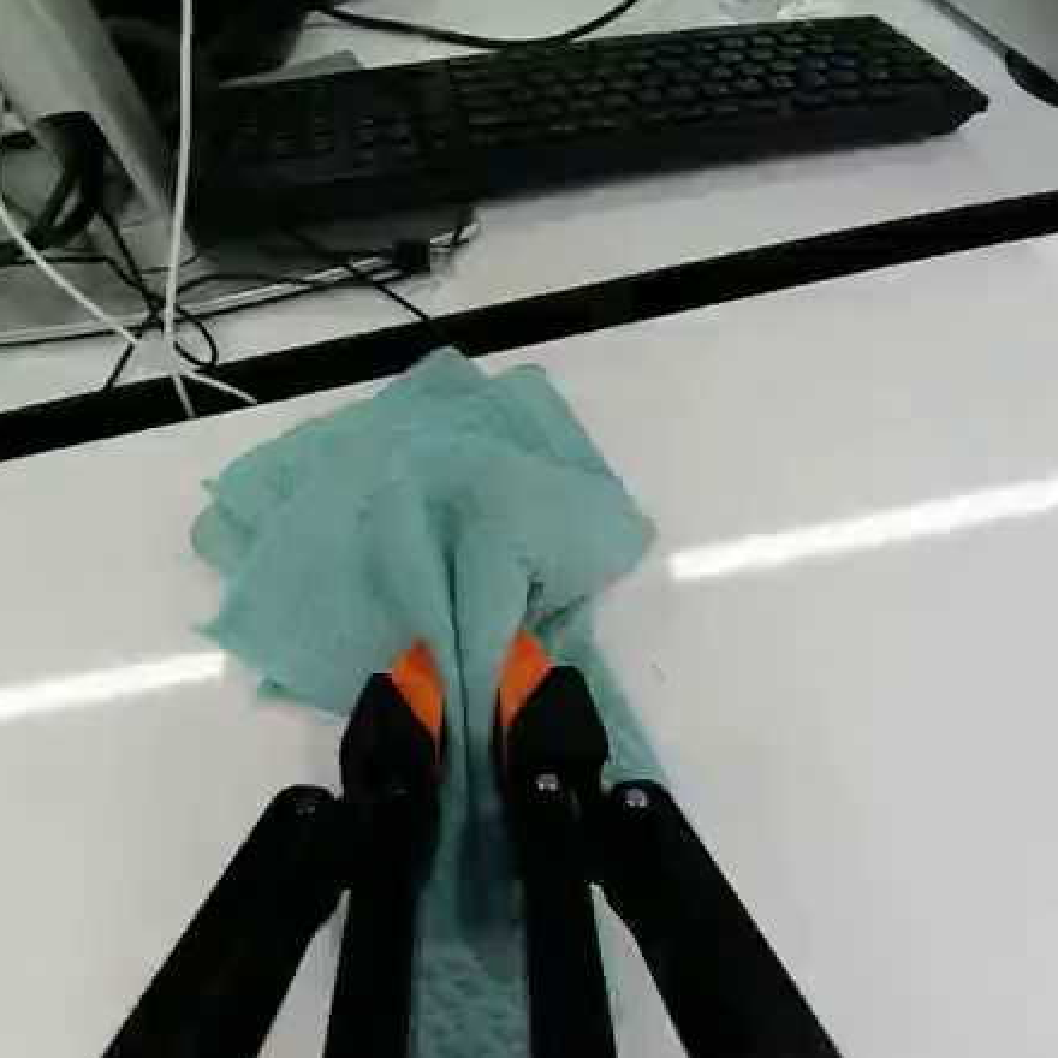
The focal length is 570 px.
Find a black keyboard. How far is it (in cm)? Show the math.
Position in the image: (607, 107)
Edge pixels: (192, 167), (940, 60)
Size in the image = √((940 − 192)² + (167 − 60)²) = 756 px
Actual size ≈ 43.0 cm
Depth = focal length × actual size ÷ size in the image = 570 × 43.0 ÷ 756 = 32.4 cm
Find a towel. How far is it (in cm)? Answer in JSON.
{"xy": [522, 513], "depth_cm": 19.1}
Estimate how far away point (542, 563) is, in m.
0.189
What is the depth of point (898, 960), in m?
0.175
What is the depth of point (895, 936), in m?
0.178
